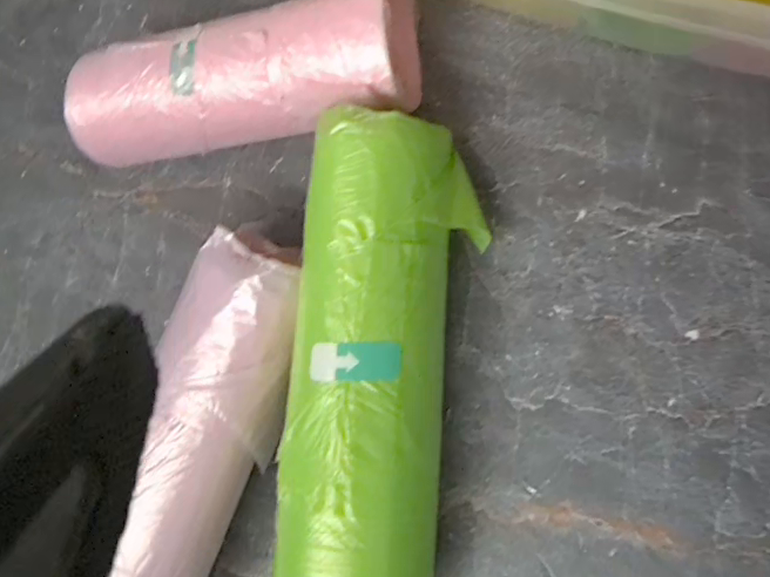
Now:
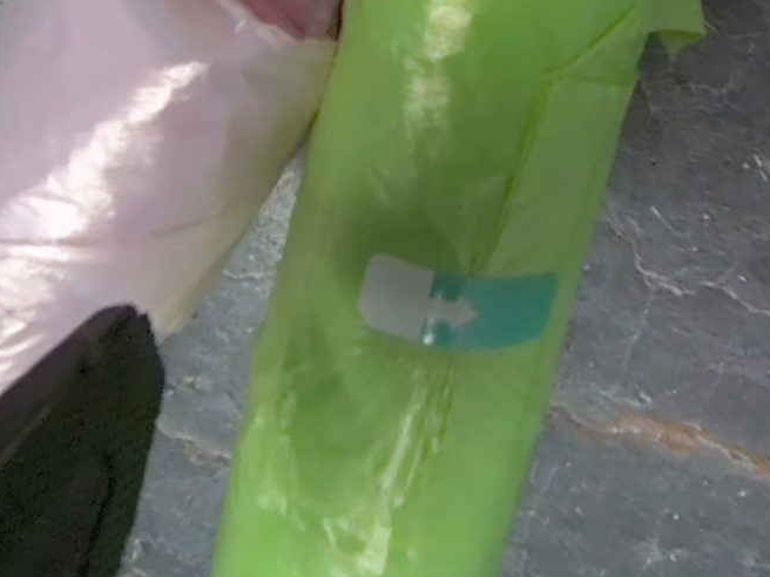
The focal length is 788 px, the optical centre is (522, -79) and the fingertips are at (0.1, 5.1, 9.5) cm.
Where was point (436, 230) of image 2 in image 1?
[336, 323]
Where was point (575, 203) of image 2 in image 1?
[404, 303]
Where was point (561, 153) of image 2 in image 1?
[391, 278]
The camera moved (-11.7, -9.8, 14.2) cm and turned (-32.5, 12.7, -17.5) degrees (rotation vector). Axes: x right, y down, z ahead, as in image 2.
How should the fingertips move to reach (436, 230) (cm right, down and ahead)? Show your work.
Same point in image 1: (336, 323)
Lens distortion: small, but non-square pixels can throw off triangulation
Depth by eye ≈ 10.9 cm
Right of the camera ≈ -1.2 cm
Down from the camera ≈ 4.0 cm
From the fingertips = (right, down, depth) - fingertips = (-1.2, 4.0, 10.9) - (0.1, 5.1, 9.5) = (-1.3, -1.1, 1.4) cm
Would the fingertips close on that exact spot? no
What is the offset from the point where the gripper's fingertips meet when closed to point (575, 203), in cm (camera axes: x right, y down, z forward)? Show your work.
Same point in image 1: (404, 303)
Lens distortion: small
With the camera's turn undone = (404, 303) rotated by (32.5, -12.7, 17.5) degrees = (191, -236)
Parallax in y = -236 - 203 = -439 px
Pixels from centre = -236 - (-79) = -157 px
Depth = (focal length · move down - pixels from centre · move ahead) / parallax = (788 · (-9.8) - (-157) · 14.2) / (-439) = (-7722.4 - (-2229.4)) / (-439) = -5493 / (-439) = 12.5 cm
Right of the camera ≈ 0.8 cm
Down from the camera ≈ 4.2 cm
From the fingertips = (right, down, depth) - fingertips = (0.8, 4.2, 12.5) - (0.1, 5.1, 9.5) = (0.7, -0.9, 3.0) cm
Would the fingertips close on that exact spot? no
